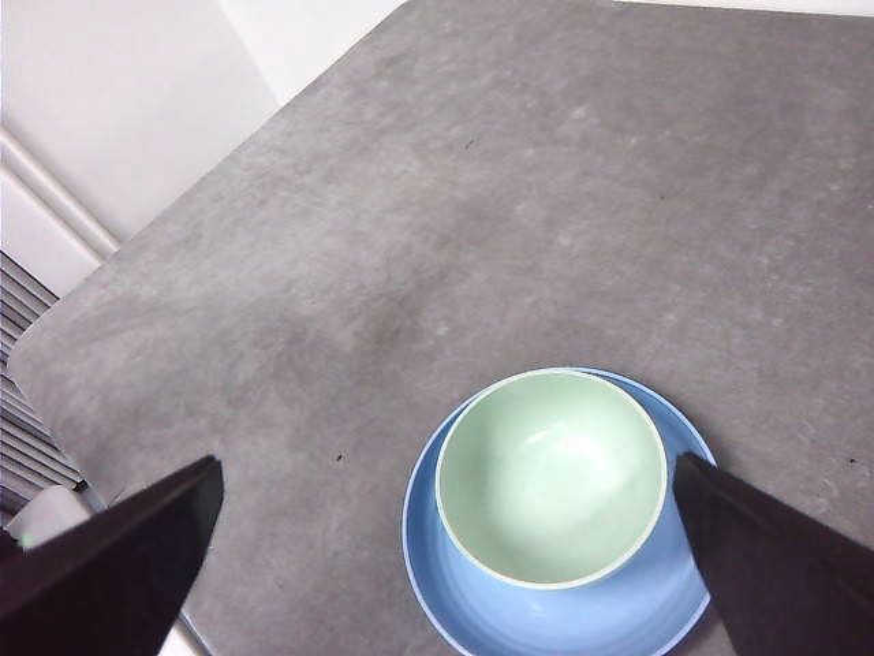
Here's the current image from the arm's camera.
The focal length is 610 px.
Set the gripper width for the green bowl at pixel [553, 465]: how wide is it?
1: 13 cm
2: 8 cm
1
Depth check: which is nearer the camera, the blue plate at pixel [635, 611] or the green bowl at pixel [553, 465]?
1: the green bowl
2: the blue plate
2
